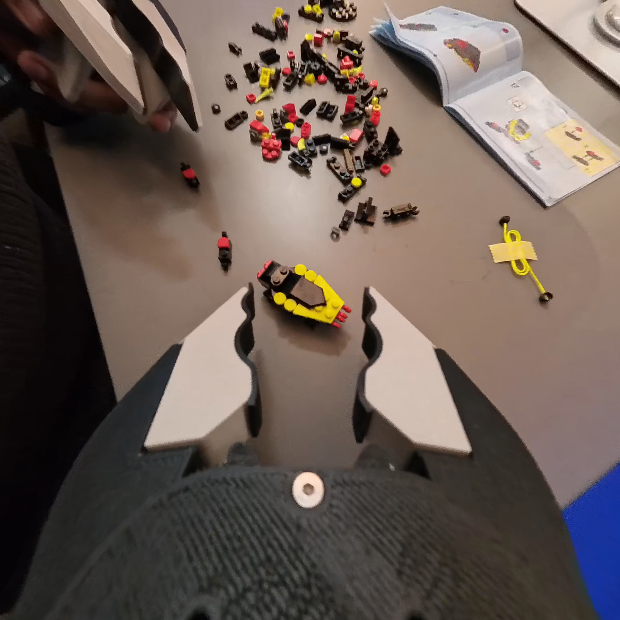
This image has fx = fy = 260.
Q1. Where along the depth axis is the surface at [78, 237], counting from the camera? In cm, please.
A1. 19.8 centimetres.

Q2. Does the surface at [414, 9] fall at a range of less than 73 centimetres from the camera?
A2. Yes.

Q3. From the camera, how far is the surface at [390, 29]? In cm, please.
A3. 26.9 centimetres.

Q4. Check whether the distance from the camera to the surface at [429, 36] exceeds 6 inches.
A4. Yes.

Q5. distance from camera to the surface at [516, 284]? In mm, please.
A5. 194 millimetres.

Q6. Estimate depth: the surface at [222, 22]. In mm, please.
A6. 282 millimetres.

